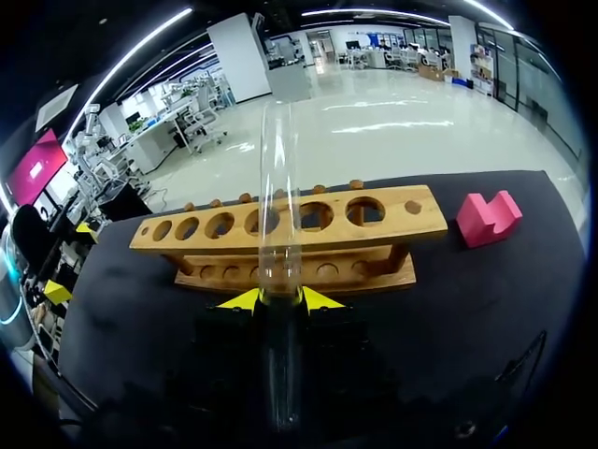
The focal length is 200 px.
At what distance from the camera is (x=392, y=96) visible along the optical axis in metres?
2.604

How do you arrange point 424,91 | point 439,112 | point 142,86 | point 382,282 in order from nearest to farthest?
1. point 382,282
2. point 439,112
3. point 424,91
4. point 142,86

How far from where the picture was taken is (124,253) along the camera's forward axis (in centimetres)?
26.9

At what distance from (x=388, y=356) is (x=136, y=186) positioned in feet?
11.347

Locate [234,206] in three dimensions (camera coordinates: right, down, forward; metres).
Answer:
(-0.034, -0.008, 0.129)

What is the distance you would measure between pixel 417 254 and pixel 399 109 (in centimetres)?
303.9

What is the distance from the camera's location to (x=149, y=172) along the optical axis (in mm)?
3000

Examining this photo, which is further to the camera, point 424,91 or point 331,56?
point 331,56

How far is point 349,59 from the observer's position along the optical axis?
419.2 centimetres

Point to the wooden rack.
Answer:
[374,220]

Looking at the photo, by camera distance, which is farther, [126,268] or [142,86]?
[142,86]

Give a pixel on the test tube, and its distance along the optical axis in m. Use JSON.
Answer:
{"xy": [278, 235], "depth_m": 0.090}

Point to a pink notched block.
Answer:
(488, 218)

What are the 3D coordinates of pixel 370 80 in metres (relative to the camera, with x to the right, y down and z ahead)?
(1.928, -3.152, 3.446)

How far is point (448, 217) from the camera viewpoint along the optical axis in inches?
6.51

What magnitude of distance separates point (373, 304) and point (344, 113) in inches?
111.32

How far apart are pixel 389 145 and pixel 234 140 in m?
1.998

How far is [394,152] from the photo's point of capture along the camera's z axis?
161.5 centimetres

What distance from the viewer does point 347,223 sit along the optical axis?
3.86 inches

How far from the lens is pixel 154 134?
2871mm
